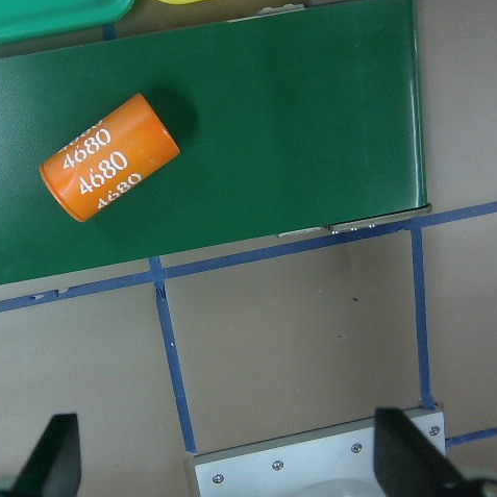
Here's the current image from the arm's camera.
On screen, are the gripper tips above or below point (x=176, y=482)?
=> In the 2D image, the gripper tips are above point (x=176, y=482).
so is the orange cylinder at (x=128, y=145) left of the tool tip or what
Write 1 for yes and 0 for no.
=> 1
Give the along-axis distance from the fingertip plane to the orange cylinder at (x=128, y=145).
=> 15.1 cm ahead.
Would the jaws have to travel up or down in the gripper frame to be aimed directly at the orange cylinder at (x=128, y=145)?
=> It's up.
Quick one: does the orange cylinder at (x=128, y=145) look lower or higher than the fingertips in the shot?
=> In the shot, the orange cylinder at (x=128, y=145) appears higher than the fingertips.
